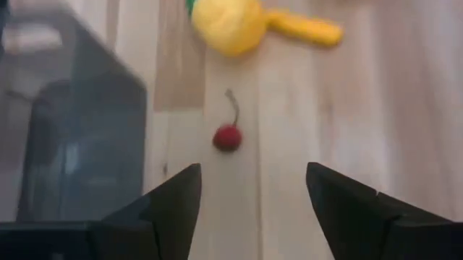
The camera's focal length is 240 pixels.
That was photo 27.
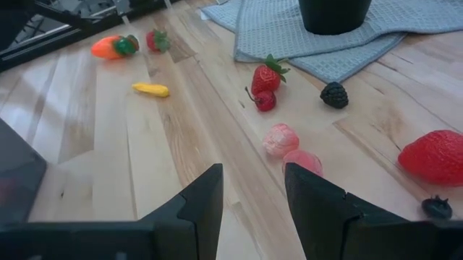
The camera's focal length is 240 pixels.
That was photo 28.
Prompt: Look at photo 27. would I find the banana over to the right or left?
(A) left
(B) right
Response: B

